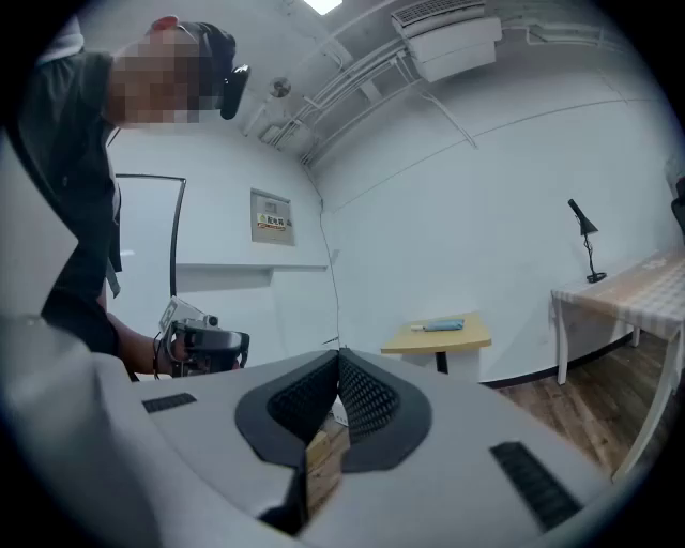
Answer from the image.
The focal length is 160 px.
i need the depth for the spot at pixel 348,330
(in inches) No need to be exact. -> 69 inches
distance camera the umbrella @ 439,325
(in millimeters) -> 883 millimeters
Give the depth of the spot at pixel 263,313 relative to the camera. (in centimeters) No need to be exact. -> 122 centimeters
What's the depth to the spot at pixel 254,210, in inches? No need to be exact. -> 50 inches
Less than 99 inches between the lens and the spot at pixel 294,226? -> Yes
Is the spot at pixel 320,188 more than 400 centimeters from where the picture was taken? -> No
